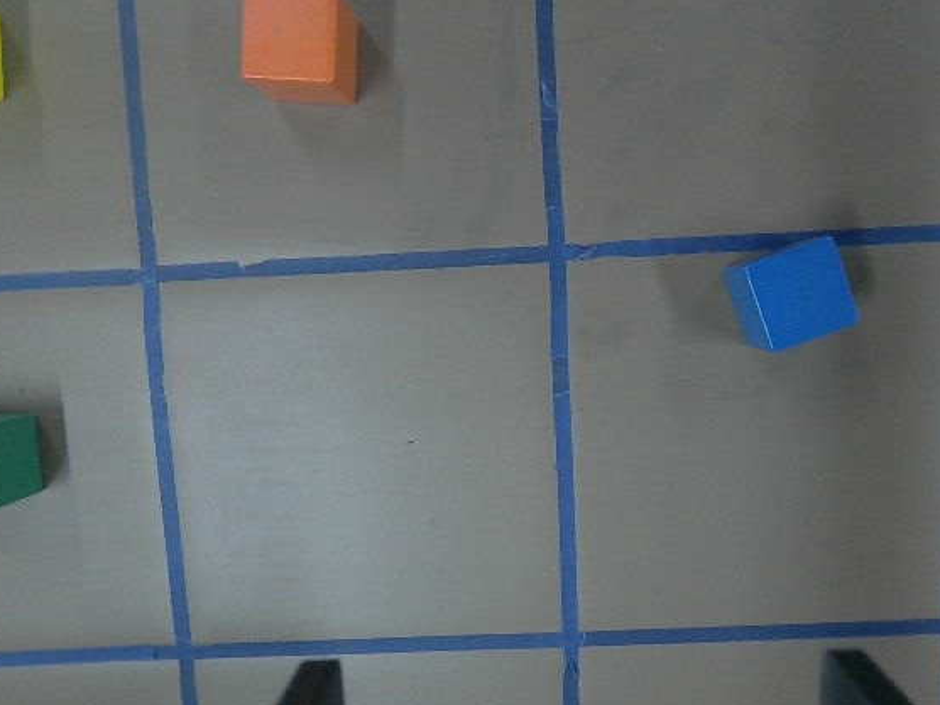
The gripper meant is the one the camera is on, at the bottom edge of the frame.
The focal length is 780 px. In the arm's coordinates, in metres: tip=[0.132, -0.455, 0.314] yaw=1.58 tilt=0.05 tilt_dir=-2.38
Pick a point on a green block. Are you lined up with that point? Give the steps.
Green block: pixel (5, 438)
Where the gripper would land: (560, 456)
Gap right in the image: about -0.323 m
Gap up in the image: about 0.017 m
Image right, in the arm's axes = (cos(yaw), sin(yaw)) = (cos(1.58), sin(1.58)) = (-0.009, 1.000)
Image up, in the arm's axes = (-sin(yaw), cos(yaw)) = (-1.000, -0.009)
Move = gap right * image right + gap up * image up = -0.323 * (-0.009, 1.000) + 0.017 * (-1.000, -0.009) = (-0.014, -0.323) m
Target = tip + move = (0.132, -0.455) + (-0.014, -0.323) = (0.118, -0.778) m
Distance to move = sqrt((-0.014)^2 + (-0.323)^2) = 0.323 m
Lined up (within 0.02 m)? 0.323 >= 0.02, so no
